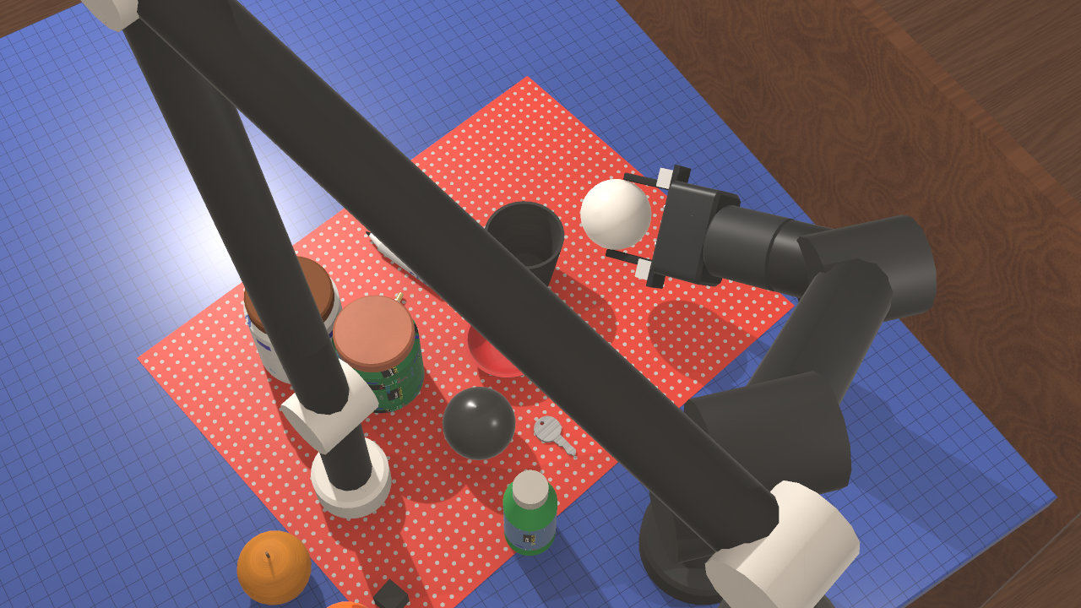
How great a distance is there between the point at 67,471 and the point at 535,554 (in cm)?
43.6

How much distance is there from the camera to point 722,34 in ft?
5.092

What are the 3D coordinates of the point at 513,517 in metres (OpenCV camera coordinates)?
(-0.023, 0.179, 1.109)

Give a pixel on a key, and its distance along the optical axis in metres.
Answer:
(551, 433), 1.229 metres

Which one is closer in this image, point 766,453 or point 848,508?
point 766,453

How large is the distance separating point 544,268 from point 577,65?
0.309m

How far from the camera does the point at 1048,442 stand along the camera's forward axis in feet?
4.530

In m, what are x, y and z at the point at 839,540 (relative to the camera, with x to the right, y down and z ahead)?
(0.146, 0.115, 0.644)

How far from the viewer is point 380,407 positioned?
1.222 m

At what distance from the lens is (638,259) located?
47.24 inches

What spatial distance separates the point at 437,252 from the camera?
651mm

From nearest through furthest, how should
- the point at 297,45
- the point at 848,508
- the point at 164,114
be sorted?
the point at 164,114
the point at 848,508
the point at 297,45

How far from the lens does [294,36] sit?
146.2 cm

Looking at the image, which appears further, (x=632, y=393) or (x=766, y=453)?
(x=766, y=453)

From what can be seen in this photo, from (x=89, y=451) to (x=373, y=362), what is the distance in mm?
291

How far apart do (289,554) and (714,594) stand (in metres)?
0.363

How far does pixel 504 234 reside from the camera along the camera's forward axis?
129.0 centimetres

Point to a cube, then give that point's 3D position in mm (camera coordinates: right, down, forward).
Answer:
[391, 596], at (-128, 252, 1133)

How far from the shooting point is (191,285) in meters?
1.306
